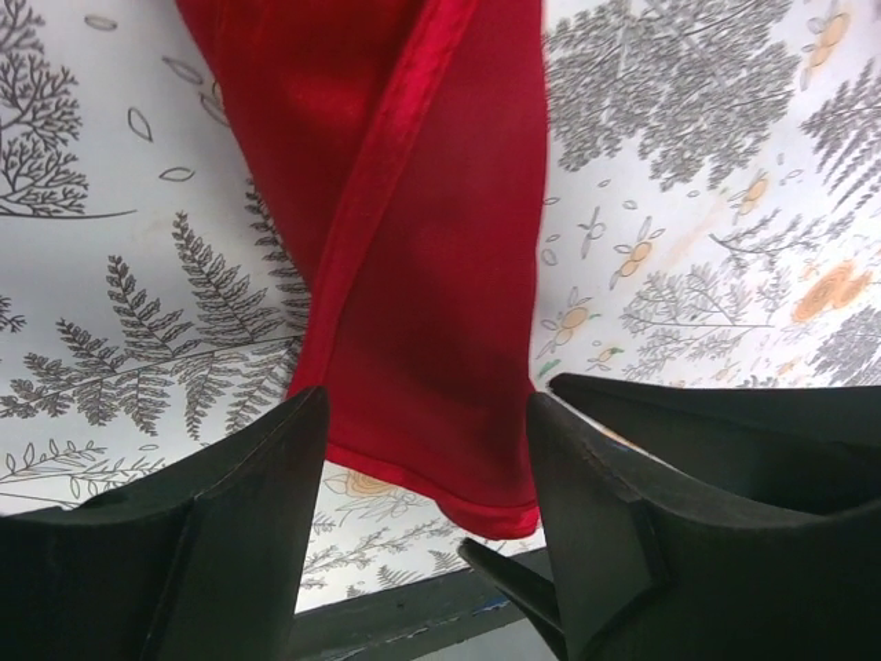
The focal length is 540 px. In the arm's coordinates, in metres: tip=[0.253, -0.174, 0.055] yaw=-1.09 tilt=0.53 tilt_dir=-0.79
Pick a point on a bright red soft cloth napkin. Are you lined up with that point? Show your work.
Bright red soft cloth napkin: at (390, 124)
Going straight down, the gripper lands at: (402, 370)
Error right in the picture ≈ -0.002 m
Error up in the picture ≈ 0.073 m
Picture right, in the arm's axes = (cos(yaw), sin(yaw)) = (cos(-1.09), sin(-1.09)) = (0.462, -0.887)
Picture up, in the arm's axes = (-sin(yaw), cos(yaw)) = (0.887, 0.462)
Move = error right × picture right + error up × picture up = -0.002 × (0.462, -0.887) + 0.073 × (0.887, 0.462) = (0.064, 0.035) m
Target = tip + move = (0.253, -0.174) + (0.064, 0.035) = (0.317, -0.139) m
Length of the move = √(0.064² + 0.035²) = 0.073 m
Lined up (within 0.02 m)? 0.073 ≥ 0.02, so no
